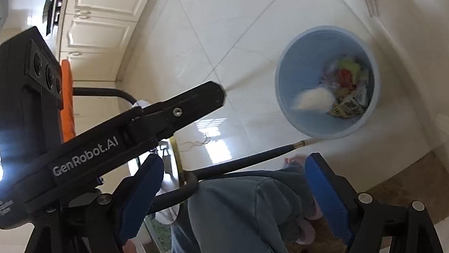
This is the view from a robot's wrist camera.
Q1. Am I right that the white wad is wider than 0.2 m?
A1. No

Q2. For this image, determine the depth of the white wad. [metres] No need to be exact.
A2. 0.60

